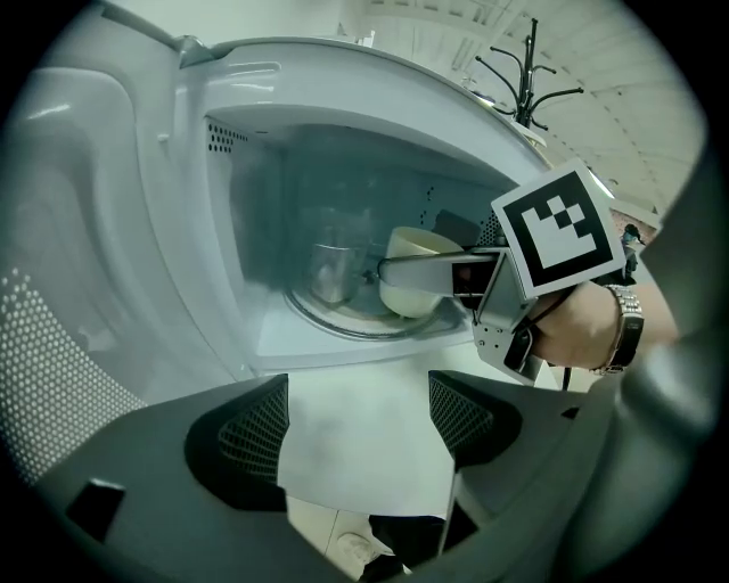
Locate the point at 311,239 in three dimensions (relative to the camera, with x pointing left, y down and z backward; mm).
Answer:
(102, -97, -330)

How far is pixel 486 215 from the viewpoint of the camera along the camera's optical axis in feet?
0.649

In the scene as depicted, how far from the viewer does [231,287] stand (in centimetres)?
9.7

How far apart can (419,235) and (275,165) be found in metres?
0.238

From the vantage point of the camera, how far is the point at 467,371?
0.689 feet

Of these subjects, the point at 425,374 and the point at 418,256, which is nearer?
the point at 418,256

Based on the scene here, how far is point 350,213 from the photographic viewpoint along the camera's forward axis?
0.336 m

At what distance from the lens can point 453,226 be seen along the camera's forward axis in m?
0.260

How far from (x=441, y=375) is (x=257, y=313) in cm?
16.8

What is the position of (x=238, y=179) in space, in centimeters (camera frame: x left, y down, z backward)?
(8.6, -7.6, -9.3)

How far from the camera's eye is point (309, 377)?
17.6 cm

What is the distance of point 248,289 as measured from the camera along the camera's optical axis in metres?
0.141

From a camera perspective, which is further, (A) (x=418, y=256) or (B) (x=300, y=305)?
(B) (x=300, y=305)

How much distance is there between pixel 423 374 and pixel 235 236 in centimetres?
24.4

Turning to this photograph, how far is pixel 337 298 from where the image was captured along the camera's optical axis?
205mm

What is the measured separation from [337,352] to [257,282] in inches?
4.54
